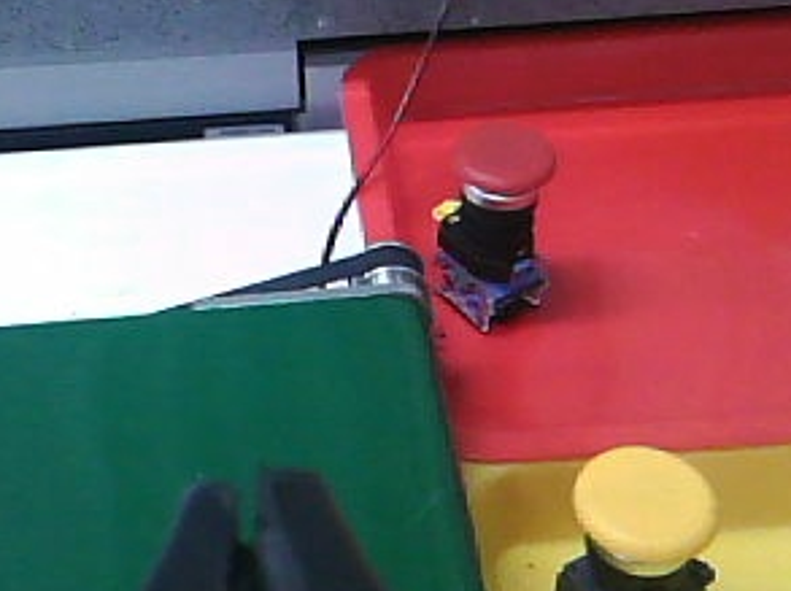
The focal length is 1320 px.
Would a gripper starting at the right edge of the image have less or more risk of hitting the yellow button at (641,500) than one at the left edge?
Answer: more
If the yellow button at (641,500) were knocked straight sideways toward the closer of the photo's left and right edges, which edge would it head for, left or right?
Answer: right
